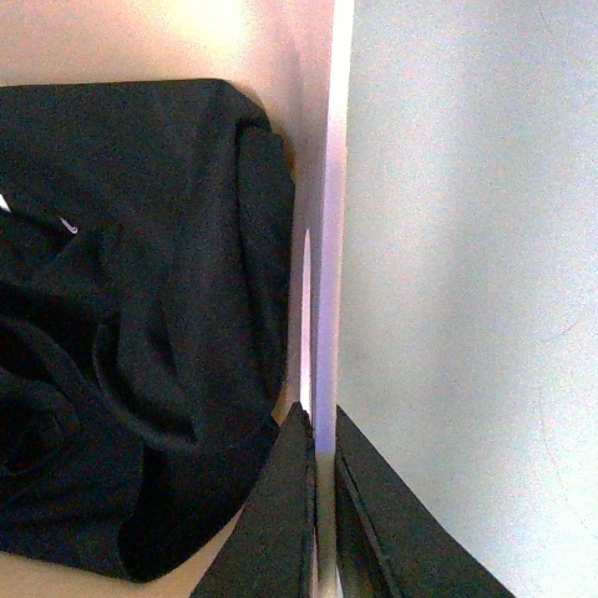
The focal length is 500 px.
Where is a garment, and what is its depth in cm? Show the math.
Pixel: (86, 275)
Opposite edges: (78, 85), (78, 566)
Size in pixels = 566 - 85 = 481 px
Real size ~ 23.6 cm
Depth = focal length * real size / size in pixels = 500 * 23.6 / 481 = 24.5 cm
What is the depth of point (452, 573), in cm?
6.1
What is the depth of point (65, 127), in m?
0.230
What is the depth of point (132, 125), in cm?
22.0
